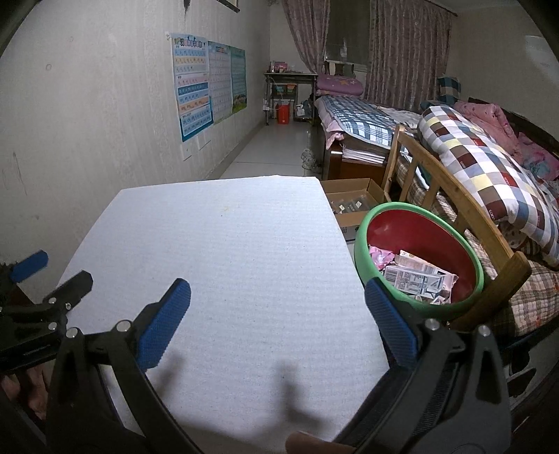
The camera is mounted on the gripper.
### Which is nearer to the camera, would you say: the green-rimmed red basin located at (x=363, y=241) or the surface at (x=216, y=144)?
green-rimmed red basin located at (x=363, y=241)

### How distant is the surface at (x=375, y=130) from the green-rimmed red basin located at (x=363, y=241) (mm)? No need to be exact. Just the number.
727

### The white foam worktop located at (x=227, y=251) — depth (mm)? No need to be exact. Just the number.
322

